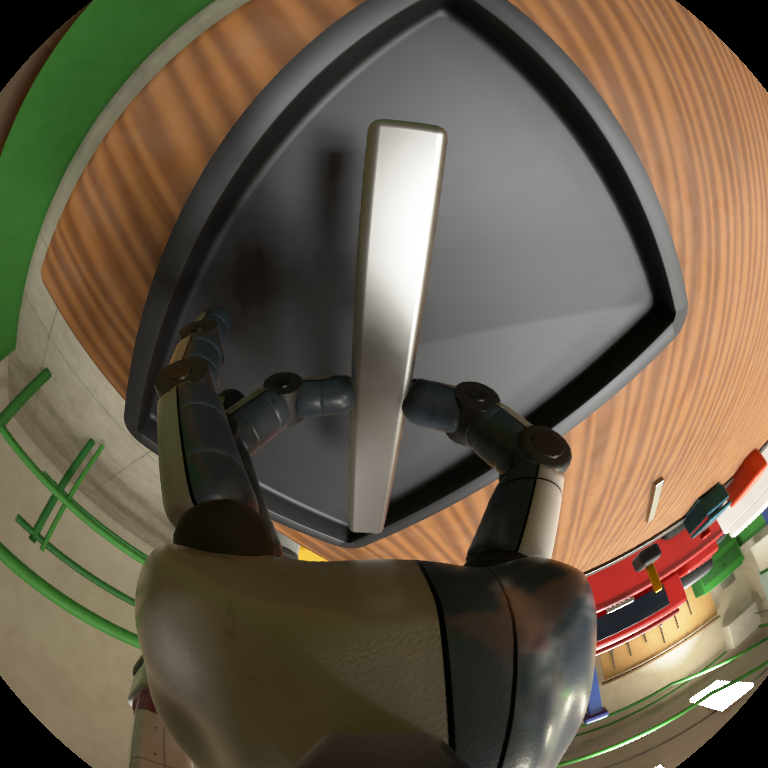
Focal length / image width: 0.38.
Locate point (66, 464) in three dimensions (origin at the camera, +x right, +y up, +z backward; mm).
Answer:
(-4028, -1021, -1976)

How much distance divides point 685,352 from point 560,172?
0.829ft

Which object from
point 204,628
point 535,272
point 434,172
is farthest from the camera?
point 535,272

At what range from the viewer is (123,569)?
2.458 meters

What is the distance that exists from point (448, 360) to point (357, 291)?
0.123 m

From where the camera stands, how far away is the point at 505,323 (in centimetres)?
18.3

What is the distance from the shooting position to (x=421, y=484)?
28.4cm

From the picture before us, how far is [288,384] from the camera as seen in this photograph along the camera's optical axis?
10.7 centimetres

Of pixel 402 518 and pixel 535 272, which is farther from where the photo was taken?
pixel 402 518

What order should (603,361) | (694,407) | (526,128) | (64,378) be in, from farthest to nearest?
(64,378) > (694,407) > (603,361) > (526,128)

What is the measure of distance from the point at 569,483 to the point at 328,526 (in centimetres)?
31.1

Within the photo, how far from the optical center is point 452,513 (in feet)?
1.087

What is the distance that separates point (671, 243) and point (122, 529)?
18.262ft

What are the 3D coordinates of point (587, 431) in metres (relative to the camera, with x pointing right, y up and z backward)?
(0.216, -0.050, -0.253)

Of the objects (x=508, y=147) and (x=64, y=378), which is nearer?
(x=508, y=147)

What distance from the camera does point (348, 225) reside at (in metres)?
0.148

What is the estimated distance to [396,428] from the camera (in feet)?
0.406

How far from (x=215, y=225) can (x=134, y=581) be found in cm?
540.8

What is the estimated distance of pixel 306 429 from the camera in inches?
9.42

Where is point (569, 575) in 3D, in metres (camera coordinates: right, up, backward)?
(0.032, -0.033, -0.035)

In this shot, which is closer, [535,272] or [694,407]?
[535,272]

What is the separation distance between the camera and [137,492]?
202.9cm

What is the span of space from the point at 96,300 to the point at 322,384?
0.254 meters
